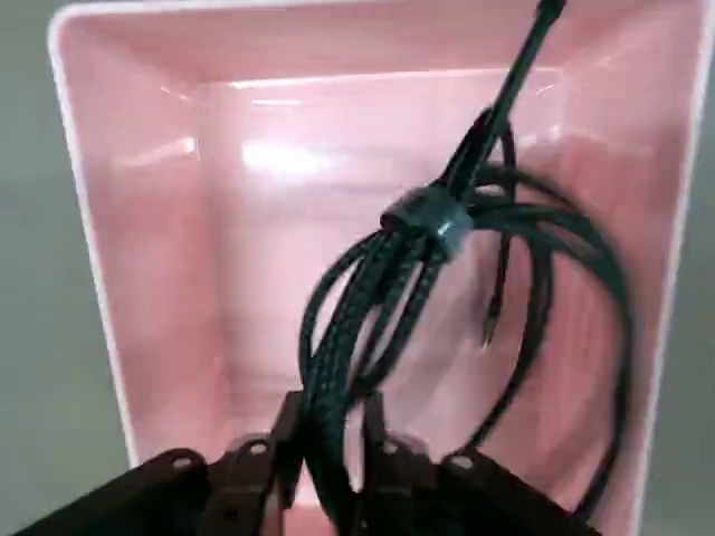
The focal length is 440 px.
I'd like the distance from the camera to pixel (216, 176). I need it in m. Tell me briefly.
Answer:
The estimated depth of pixel (216, 176) from the camera is 0.251 meters.
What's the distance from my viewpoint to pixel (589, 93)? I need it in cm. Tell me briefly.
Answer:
In camera coordinates, pixel (589, 93) has a depth of 20.8 centimeters.
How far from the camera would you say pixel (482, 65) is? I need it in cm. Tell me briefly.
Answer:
In this image, the depth of pixel (482, 65) is roughly 22.4 centimeters.
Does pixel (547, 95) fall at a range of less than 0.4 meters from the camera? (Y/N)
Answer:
Y
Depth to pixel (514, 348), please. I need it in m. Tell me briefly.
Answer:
The estimated depth of pixel (514, 348) from the camera is 0.267 meters.
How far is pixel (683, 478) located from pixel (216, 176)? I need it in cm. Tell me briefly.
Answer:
A straight line from pixel (683, 478) to pixel (216, 176) would be 35.6 centimeters long.
